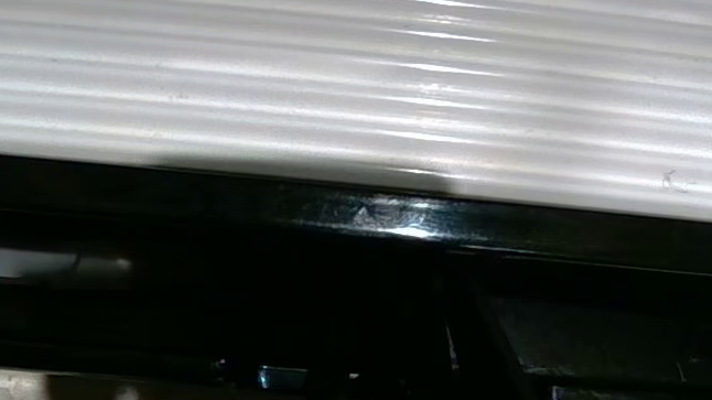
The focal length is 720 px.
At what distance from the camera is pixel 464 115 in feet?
0.314

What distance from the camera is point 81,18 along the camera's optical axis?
0.095 m

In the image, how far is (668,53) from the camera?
99 mm

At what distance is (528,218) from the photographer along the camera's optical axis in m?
0.096

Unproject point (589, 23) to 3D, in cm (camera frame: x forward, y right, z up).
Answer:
(9.9, 3.1, 2.3)

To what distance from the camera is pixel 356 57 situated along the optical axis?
0.317 feet

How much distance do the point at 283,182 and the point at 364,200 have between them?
1.1cm

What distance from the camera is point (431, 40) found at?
0.321ft

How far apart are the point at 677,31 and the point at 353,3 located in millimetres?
43

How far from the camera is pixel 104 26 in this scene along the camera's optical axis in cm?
9.5

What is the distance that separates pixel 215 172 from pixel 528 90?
0.139 feet

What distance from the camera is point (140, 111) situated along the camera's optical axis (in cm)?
9.4

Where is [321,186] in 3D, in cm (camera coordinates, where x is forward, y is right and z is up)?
(9.3, -0.5, 0.2)

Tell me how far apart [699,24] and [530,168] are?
0.100ft

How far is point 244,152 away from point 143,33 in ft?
0.067

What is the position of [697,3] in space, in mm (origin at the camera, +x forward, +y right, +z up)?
(100, 46, 26)

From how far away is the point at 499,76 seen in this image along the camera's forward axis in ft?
0.319
